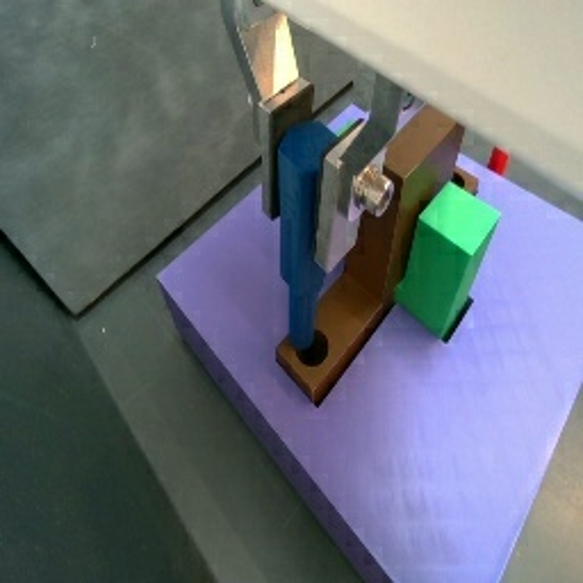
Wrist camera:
**If I'm looking through this camera, how far away is the point at [447, 408] (inches)? Use a full sentence.**
The estimated depth of the point at [447, 408] from the camera is 7.5 inches.

**Locate a slim bright-blue peg and estimate the distance from the camera (inches).**
[299, 228], 5.6 inches

**What's the z-distance of the point at [171, 447] from the camera (inches)? Use a full sentence.**
Seen from the camera, the point at [171, 447] lies at a depth of 9.7 inches.

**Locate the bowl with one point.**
I can't tell, because I don't see any bowl.

